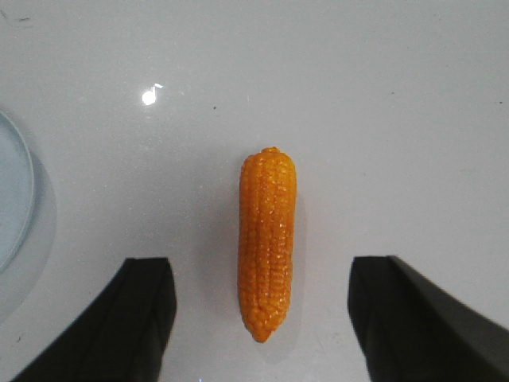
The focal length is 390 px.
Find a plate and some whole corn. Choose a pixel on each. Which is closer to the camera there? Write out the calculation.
Plate: pixel (17, 169), depth ≈ 32.6 cm
Whole corn: pixel (267, 175), depth ≈ 28.5 cm
Compare the depths: 28.5 < 32.6
Closer: whole corn
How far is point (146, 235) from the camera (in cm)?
31.5
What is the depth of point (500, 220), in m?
0.328
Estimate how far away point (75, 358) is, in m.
0.076
